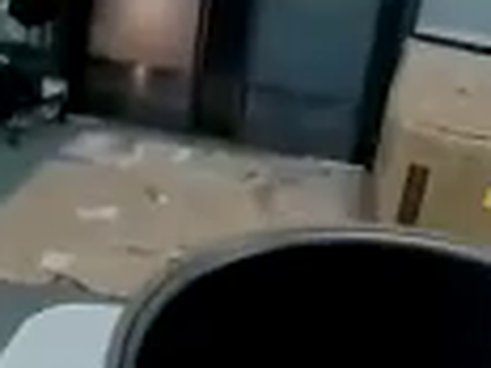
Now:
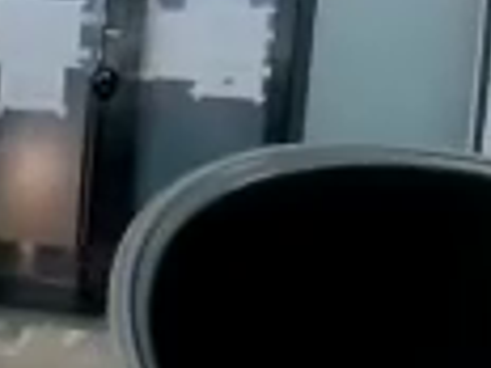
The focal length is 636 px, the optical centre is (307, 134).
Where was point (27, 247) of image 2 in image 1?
[143, 69]
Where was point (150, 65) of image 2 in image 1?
out of view
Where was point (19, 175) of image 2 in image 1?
out of view
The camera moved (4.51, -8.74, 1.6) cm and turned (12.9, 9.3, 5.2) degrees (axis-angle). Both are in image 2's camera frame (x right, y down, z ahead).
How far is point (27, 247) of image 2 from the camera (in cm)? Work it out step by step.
In image 1: (143, 69)
Lens distortion: too large to triangulate
Estimated depth: about 286.2 cm
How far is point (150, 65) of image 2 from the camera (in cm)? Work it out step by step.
In image 1: out of view, so can't triangulate
Estimated depth: about 289.1 cm
